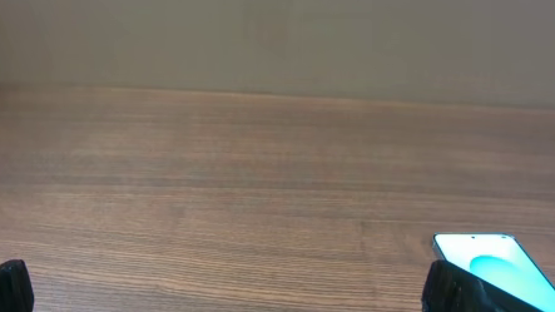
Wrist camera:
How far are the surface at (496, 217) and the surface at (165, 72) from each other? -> 47.5 centimetres
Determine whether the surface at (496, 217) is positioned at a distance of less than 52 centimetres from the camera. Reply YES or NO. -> YES
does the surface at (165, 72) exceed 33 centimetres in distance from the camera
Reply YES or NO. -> YES
